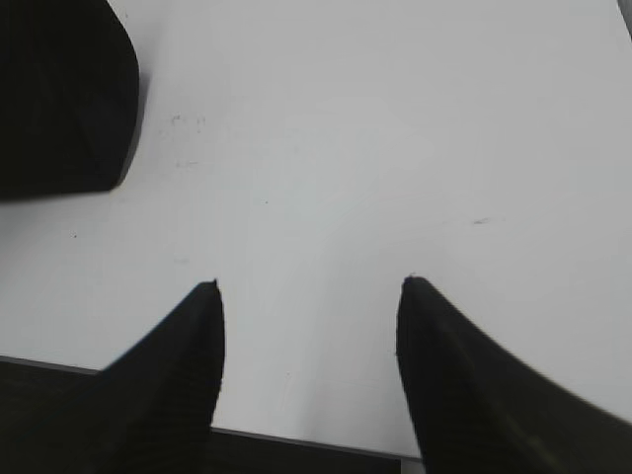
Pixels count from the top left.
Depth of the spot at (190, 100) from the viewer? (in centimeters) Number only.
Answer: 48.0
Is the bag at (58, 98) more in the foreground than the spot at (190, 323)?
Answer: no
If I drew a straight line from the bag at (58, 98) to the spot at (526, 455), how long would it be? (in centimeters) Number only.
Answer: 37.5
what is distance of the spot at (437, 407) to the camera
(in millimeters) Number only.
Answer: 93
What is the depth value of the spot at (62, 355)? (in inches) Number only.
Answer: 13.9
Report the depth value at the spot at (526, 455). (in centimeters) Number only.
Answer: 5.8
